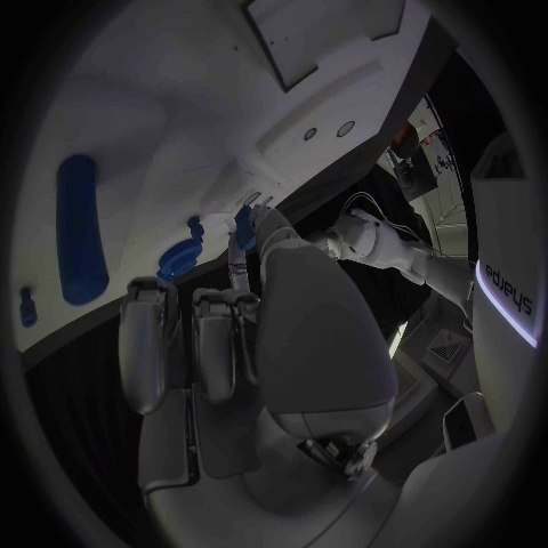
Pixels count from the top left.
Give me the direct distance from the point at x=184, y=230 to the point at x=187, y=138. Answer in centimetres. Answer: 10.4
Give the depth of the point at x=180, y=155 relative to the camera. Answer in centimetres. Answer: 7.1
Work out whether the point at x=184, y=230 or the point at x=187, y=138 is the more distant one. Answer: point at x=184, y=230
Which of these is closer to the viewer: the point at x=215, y=155 or the point at x=296, y=168? Answer: point at x=215, y=155
Can you see whether the point at x=200, y=148 or the point at x=259, y=193 is farther from the camera? Answer: point at x=259, y=193
Distance, the point at x=296, y=168 to the point at x=180, y=155, in centimetres? Answer: 14.2
